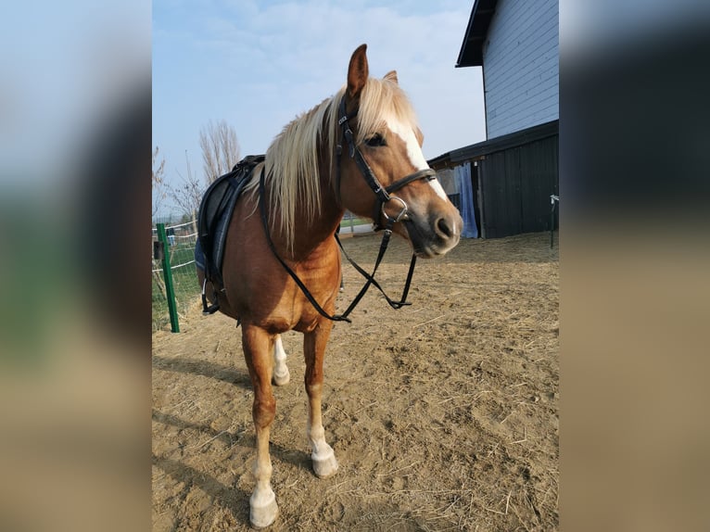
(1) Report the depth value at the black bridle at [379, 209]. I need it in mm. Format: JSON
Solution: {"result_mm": 1418}
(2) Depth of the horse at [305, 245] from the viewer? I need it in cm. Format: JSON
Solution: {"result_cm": 166.8}
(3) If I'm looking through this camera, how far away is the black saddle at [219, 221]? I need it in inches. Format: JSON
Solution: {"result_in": 79.0}
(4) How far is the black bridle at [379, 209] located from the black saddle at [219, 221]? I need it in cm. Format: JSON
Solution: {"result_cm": 92.6}
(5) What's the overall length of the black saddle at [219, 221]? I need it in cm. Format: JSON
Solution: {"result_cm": 75.3}
